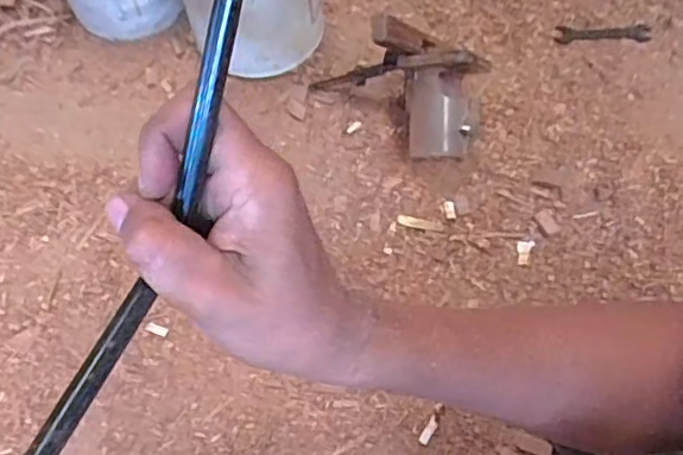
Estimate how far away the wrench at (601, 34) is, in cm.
91.4
